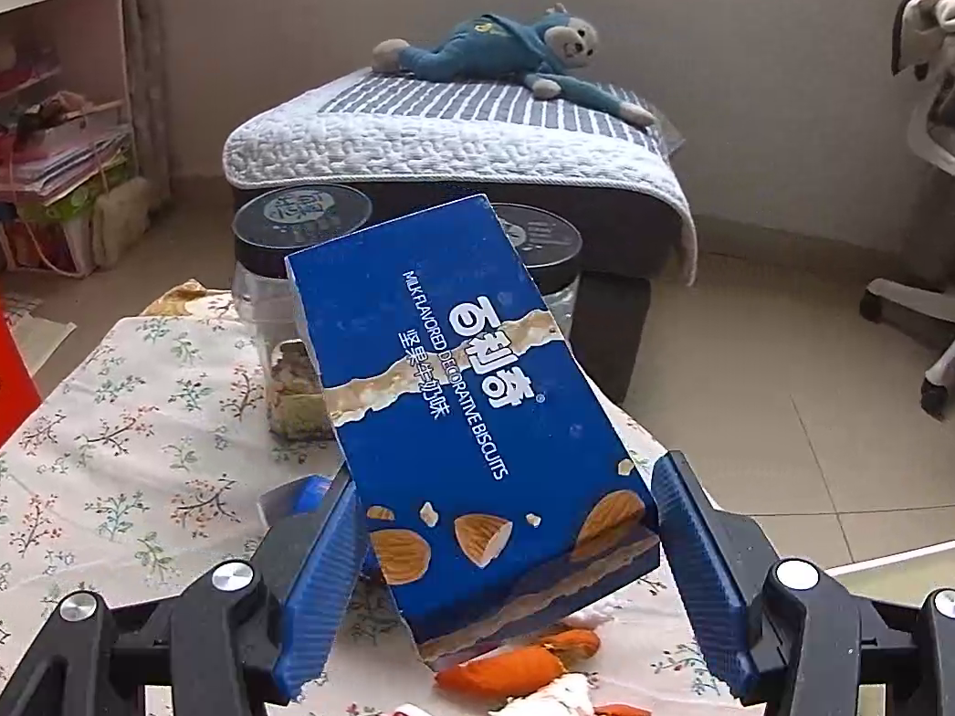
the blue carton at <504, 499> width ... 5.2 cm
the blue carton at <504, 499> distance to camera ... 10.5 cm
